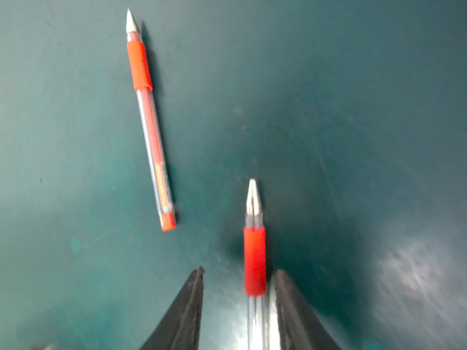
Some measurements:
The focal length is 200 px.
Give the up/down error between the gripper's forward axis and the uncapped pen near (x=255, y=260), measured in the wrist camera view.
0.7 centimeters up
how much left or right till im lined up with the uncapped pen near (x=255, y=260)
0.9 centimeters right
